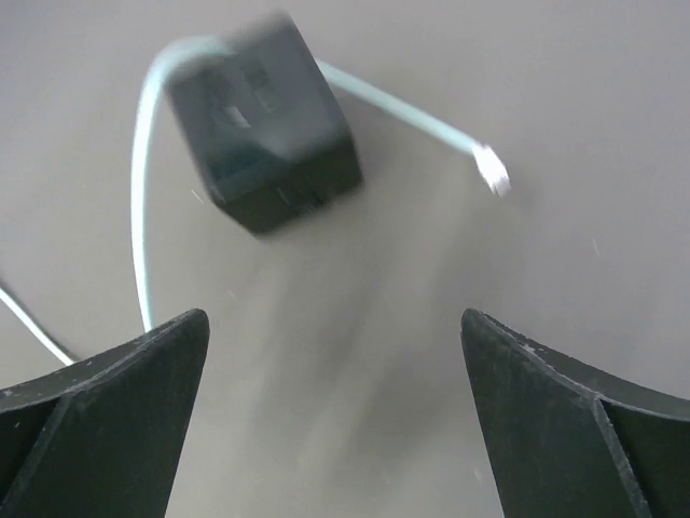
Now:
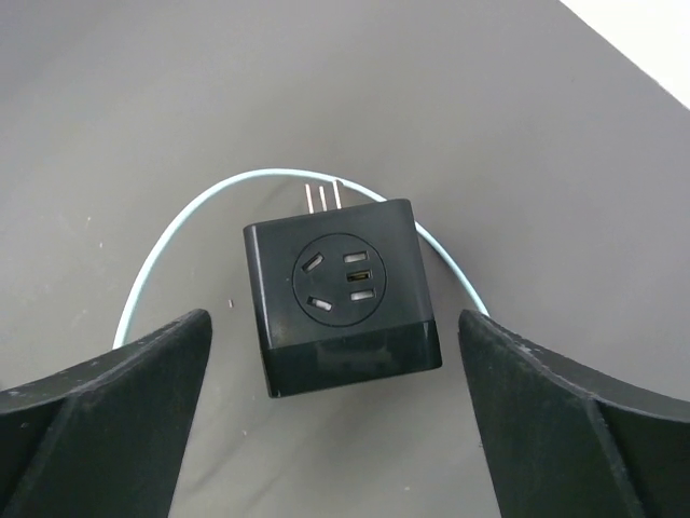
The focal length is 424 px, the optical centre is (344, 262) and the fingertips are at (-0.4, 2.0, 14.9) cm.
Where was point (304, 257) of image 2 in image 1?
[213, 85]
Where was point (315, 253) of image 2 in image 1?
[220, 79]
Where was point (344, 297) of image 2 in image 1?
[252, 99]
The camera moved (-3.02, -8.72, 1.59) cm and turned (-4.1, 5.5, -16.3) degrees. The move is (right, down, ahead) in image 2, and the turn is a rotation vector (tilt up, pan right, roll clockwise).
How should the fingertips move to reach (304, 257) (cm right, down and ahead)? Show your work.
Same point in image 1: (213, 85)
Lens distortion: small
Without the rotation = (213, 85) rotated by (4.1, -5.5, 16.3) degrees = (226, 4)
Parallax in y = 4 − 257 = -253 px
Pixels from centre = 4 − 262 = -258 px
Depth = (focal length × move down − pixels from centre × move ahead) ÷ parallax = (424 × (-8.72) − (-258) × 1.59) ÷ (-253) = (-3697.28 − (-410.22)) ÷ (-253) = -3287.06 ÷ (-253) = 13.0 cm
Right of the camera = (x − centre x) × depth ÷ focal length = (304 − 344) × 13.0 ÷ 424 = -1.2 cm
Down from the camera = (y − centre y) × depth ÷ focal length = (257 − 262) × 13.0 ÷ 424 = -0.2 cm
From the fingertips = (right, down, depth) − fingertips = (-1.2, -0.2, 13.0) − (-0.4, 2.0, 14.9) = (-0.8, -2.2, -1.9) cm
Would the fingertips close on that exact spot? no
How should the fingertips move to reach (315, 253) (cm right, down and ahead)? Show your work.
Same point in image 1: (220, 79)
Lens distortion: small
Without the rotation = (220, 79) rotated by (4.1, -5.5, 16.3) degrees = (235, 1)
Parallax in y = 1 − 253 = -252 px
Pixels from centre = 1 − 262 = -261 px
Depth = (focal length × move down − pixels from centre × move ahead) ÷ parallax = (424 × (-8.72) − (-261) × 1.59) ÷ (-252) = (-3697.28 − (-414.99)) ÷ (-252) = -3282.29 ÷ (-252) = 13.0 cm
Right of the camera = (x − centre x) × depth ÷ focal length = (315 − 344) × 13.0 ÷ 424 = -0.9 cm
Down from the camera = (y − centre y) × depth ÷ focal length = (253 − 262) × 13.0 ÷ 424 = -0.3 cm
From the fingertips = (right, down, depth) − fingertips = (-0.9, -0.3, 13.0) − (-0.4, 2.0, 14.9) = (-0.5, -2.3, -1.9) cm
Would the fingertips close on that exact spot? no
